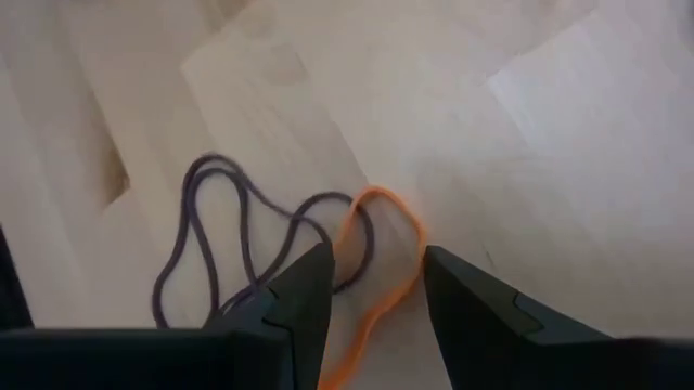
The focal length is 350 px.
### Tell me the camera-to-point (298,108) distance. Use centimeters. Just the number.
12.7

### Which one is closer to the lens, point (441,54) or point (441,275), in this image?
point (441,275)

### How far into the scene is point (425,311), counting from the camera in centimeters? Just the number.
11.1

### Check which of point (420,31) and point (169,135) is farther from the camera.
point (169,135)

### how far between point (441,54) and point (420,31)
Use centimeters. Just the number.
1.1

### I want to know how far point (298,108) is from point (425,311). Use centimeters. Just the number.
8.2

